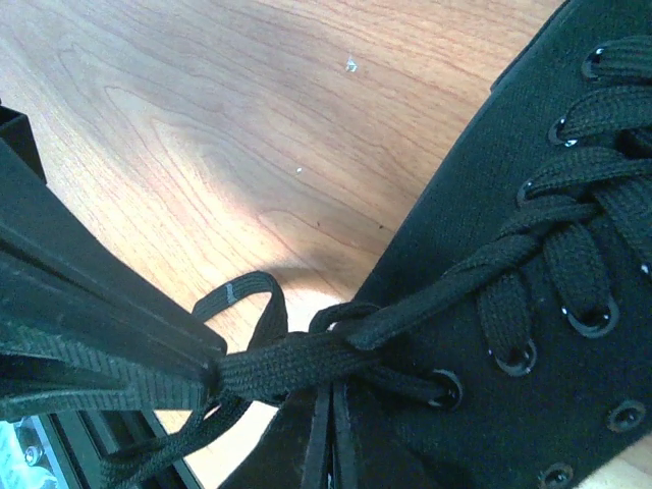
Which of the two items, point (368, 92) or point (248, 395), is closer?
point (248, 395)

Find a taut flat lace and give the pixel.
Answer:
(307,357)

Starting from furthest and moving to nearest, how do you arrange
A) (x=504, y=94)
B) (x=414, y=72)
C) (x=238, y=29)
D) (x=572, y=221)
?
(x=238, y=29) > (x=414, y=72) > (x=504, y=94) > (x=572, y=221)

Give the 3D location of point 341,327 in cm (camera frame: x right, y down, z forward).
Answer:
(0.3, 1.9, 9.1)

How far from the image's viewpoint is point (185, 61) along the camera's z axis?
0.760 feet

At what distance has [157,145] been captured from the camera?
0.238 meters

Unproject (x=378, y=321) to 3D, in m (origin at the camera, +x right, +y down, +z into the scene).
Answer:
(0.011, 0.016, 0.082)

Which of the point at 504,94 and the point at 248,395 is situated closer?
the point at 248,395

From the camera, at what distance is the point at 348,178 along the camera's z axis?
0.167 metres

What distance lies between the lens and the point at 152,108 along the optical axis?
244 millimetres

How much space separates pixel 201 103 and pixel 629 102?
198 mm

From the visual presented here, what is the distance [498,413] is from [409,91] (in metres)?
0.121

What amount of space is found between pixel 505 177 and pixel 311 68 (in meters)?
0.116

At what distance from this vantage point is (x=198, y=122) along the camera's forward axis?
8.68 inches

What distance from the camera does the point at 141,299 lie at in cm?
8.2

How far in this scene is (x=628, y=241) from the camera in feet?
0.241

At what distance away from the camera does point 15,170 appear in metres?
0.083

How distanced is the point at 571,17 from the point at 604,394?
9.0 cm
